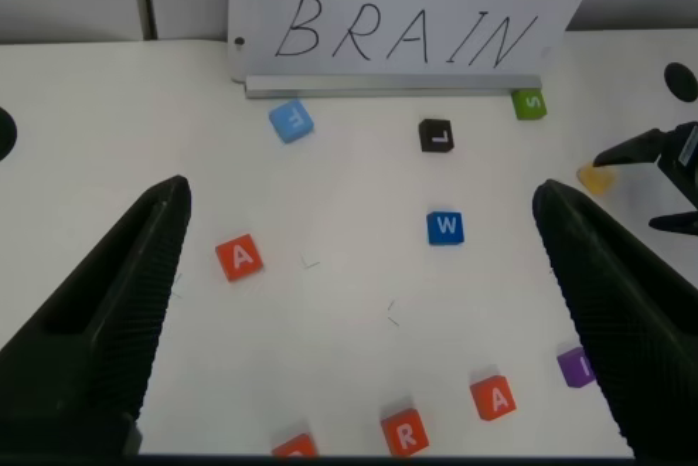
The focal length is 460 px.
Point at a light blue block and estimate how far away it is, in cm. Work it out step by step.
Position in the image: (292, 121)
Edge pixels: (281, 104), (300, 136)
Apparent size = √((300 - 281)² + (136 - 104)²) = 37 px
Actual size ≈ 3.4 cm
Depth = focal length · actual size / apparent size = 460 · 3.4 / 37 = 42.3 cm
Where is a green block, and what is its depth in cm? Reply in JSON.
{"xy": [527, 98], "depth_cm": 49.9}
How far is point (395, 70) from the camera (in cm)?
45.6
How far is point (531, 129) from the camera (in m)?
0.51
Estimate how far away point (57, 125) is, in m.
0.38
